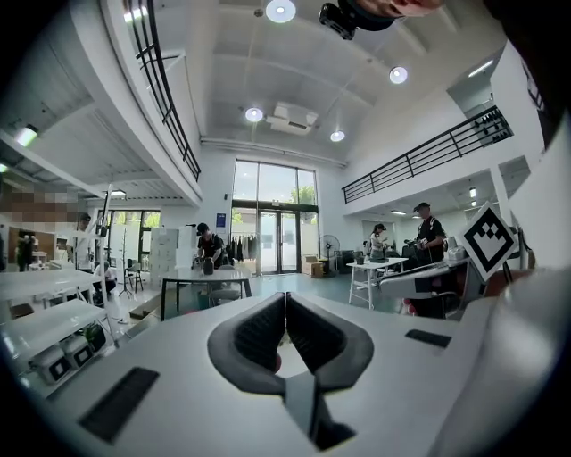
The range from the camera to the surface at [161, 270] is 3.10 m.
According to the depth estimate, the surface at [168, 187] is 3.04 m from the camera.
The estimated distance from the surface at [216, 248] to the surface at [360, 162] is 6.08 m.
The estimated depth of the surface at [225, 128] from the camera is 4.57 m.
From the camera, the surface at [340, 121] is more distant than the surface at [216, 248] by 2.08 m.
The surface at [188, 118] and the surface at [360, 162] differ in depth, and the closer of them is the surface at [188, 118].
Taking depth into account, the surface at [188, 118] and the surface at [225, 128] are 2.00 m apart.
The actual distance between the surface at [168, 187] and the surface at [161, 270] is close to 2.41 m.
